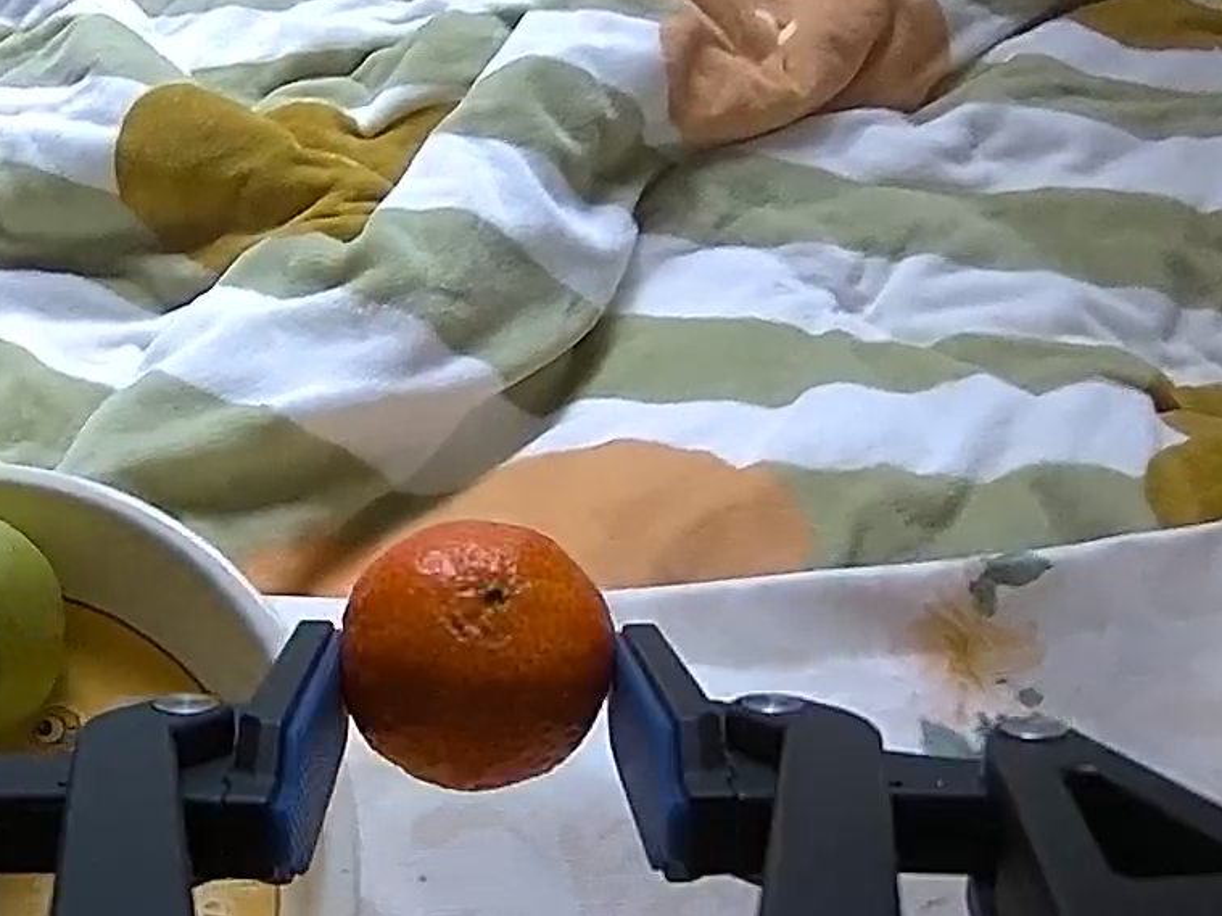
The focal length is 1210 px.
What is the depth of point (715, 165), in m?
0.674
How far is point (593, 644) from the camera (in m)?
0.133
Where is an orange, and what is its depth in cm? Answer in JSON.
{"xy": [474, 630], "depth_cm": 13.0}
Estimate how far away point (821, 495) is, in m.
0.458
